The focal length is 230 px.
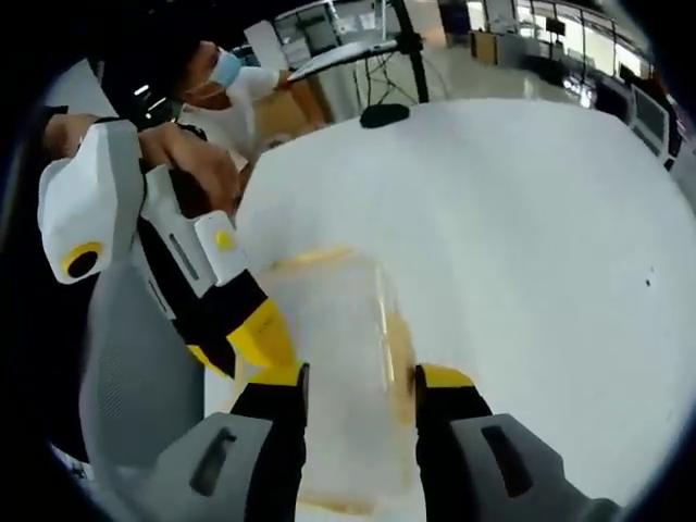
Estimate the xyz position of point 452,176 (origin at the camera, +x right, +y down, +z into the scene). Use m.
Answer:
(0.124, -0.114, 0.266)

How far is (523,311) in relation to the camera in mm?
164

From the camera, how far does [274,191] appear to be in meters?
0.36

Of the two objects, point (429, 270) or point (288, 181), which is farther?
point (288, 181)

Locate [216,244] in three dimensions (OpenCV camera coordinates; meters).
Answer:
(-0.062, -0.009, 0.088)

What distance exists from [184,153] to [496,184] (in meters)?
0.31

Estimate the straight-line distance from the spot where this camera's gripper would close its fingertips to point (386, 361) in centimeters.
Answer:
6.1

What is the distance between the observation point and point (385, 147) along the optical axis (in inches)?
13.28

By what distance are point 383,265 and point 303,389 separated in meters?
0.16

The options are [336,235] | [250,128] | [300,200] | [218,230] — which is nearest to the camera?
[218,230]

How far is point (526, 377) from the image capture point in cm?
13.5

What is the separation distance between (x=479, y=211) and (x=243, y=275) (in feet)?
0.78

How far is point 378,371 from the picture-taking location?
0.18 meters

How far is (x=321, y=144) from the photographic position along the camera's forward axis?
1.332 feet

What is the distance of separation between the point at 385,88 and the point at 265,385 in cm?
103.7

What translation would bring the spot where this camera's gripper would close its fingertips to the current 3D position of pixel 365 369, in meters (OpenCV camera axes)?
(-0.004, 0.034, 0.056)

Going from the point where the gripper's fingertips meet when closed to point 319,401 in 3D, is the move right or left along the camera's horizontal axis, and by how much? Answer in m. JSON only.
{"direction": "left", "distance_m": 0.045}

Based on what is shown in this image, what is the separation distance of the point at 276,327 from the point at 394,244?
6.31 inches

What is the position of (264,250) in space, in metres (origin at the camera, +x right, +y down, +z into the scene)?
(-0.124, -0.019, 0.294)

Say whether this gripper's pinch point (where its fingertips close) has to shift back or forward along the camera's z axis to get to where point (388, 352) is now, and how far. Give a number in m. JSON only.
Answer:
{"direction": "forward", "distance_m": 0.056}

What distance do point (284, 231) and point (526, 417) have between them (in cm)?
34.5

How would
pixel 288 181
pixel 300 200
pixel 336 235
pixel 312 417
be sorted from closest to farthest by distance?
1. pixel 312 417
2. pixel 336 235
3. pixel 300 200
4. pixel 288 181

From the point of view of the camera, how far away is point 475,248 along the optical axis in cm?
20.8

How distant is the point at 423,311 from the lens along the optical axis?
0.19 meters

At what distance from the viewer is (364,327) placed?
0.20 meters

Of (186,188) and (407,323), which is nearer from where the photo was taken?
(186,188)

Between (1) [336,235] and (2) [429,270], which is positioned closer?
(2) [429,270]
